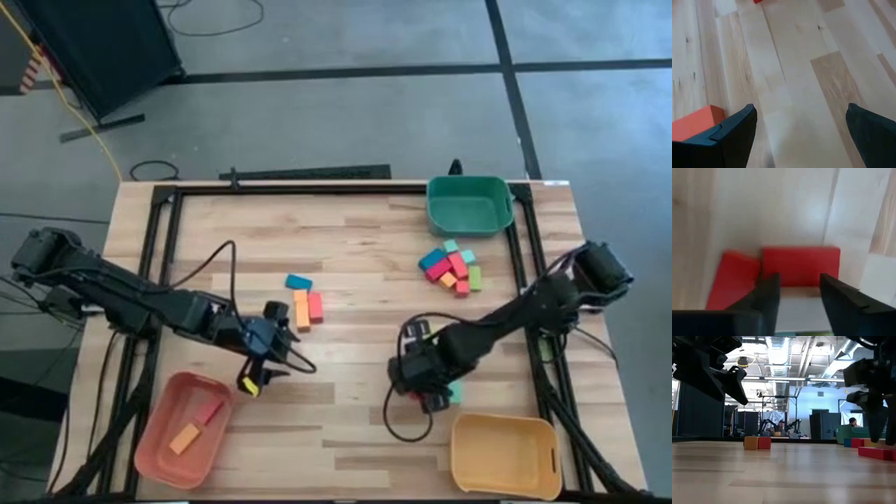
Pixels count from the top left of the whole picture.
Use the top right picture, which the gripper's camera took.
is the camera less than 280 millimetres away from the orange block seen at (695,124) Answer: yes
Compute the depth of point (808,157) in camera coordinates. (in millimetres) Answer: From the viewpoint of this photo, point (808,157) is 179 millimetres away.
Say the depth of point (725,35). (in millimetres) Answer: The range from the camera to point (725,35) is 265 millimetres.
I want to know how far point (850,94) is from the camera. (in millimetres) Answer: The distance from the camera to point (850,94) is 197 millimetres.
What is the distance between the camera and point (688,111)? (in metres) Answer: Along the camera's viewing axis, point (688,111) is 0.225 metres out.
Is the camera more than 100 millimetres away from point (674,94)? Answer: yes
